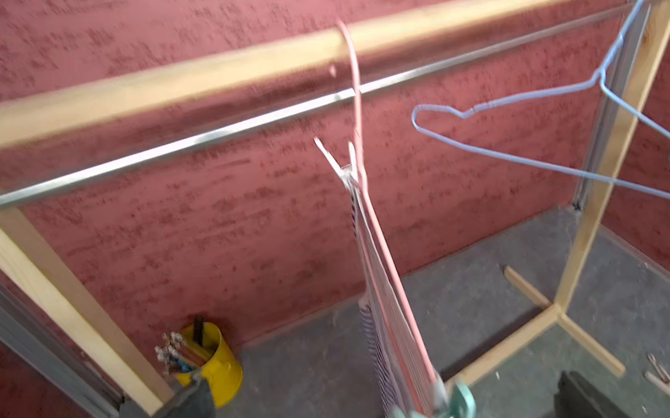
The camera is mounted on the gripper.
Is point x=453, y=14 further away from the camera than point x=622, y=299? No.
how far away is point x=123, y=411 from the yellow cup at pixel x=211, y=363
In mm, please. Around 235 mm.
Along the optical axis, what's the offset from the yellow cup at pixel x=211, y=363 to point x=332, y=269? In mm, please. Around 131 mm.
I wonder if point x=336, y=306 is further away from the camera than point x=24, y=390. Yes.
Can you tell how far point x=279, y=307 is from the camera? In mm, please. Around 768 mm.
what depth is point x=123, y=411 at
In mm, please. Around 723 mm.
